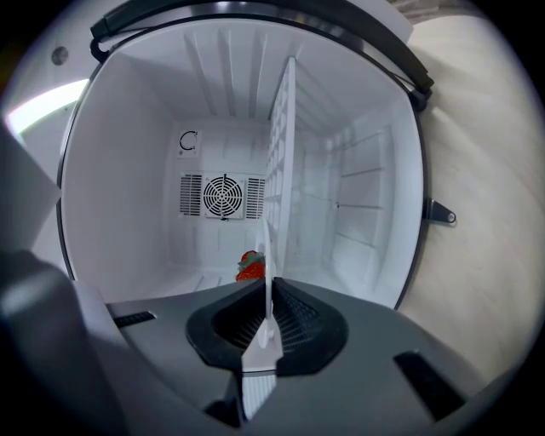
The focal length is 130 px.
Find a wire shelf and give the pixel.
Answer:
(281,154)

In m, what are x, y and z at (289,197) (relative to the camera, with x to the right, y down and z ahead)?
(0.016, -0.020, 0.124)

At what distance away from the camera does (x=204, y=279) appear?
9.74 inches

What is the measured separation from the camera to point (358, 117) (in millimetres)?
186

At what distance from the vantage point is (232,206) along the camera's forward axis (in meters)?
0.265

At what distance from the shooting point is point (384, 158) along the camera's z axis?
6.21 inches

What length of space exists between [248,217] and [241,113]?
221 mm

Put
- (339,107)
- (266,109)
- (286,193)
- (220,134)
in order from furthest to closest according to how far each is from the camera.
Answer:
(220,134), (266,109), (339,107), (286,193)

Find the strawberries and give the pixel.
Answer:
[249, 269]

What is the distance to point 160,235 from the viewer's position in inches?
8.97

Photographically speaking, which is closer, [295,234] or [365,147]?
[365,147]

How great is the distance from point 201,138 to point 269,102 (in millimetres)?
161

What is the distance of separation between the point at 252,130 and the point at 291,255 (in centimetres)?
30.7

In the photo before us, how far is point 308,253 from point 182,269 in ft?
1.021

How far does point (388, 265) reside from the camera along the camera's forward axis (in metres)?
0.149

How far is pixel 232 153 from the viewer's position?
25.3cm

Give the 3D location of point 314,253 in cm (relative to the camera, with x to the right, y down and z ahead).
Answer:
(10.7, 8.9, 31.8)

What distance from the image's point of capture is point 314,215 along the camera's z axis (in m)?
0.307

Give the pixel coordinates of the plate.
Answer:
(270, 256)

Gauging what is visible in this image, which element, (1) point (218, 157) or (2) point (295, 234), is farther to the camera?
(2) point (295, 234)
